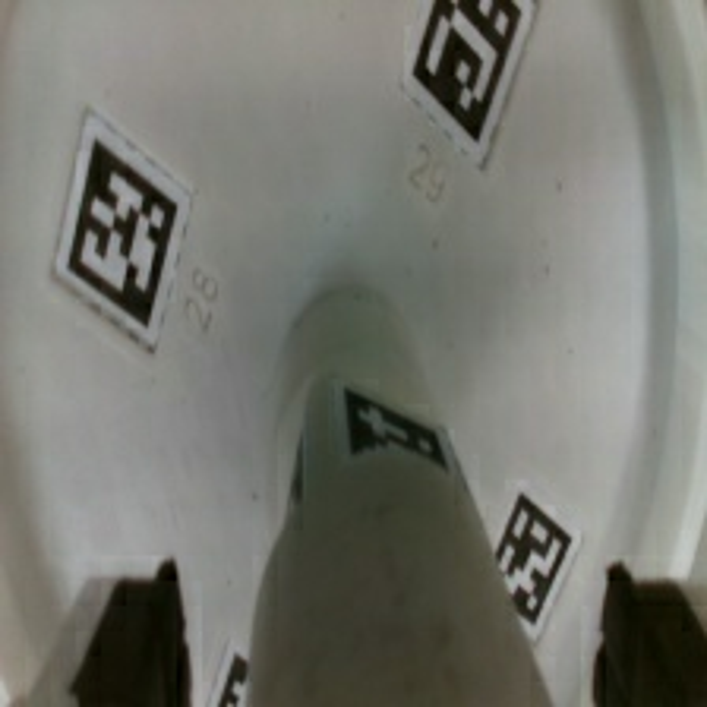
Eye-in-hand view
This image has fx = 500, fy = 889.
Depth to the spot at pixel column 304, row 374, please. Reply in plain English.
Answer:
About 12.1 cm.
depth of the spot at pixel column 108, row 572
Reply in plain English.
Answer:
The depth is 13.5 cm.
i need the depth for the spot at pixel column 465, row 67
Reply in plain English.
Answer:
The depth is 12.1 cm.
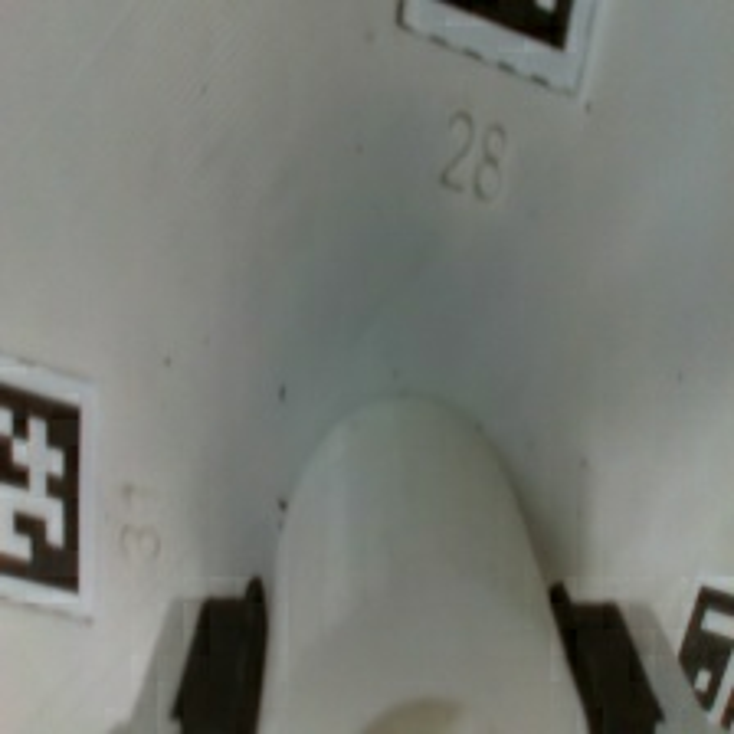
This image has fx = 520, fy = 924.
Depth to the spot at pixel column 237, row 483, please. Reply in plain English.
Answer:
About 9.8 cm.
depth of the spot at pixel column 280, row 178
Reply in plain English.
Answer:
The depth is 9.0 cm.
i need the depth for the spot at pixel column 378, row 355
Reply in plain English.
Answer:
The depth is 8.4 cm.
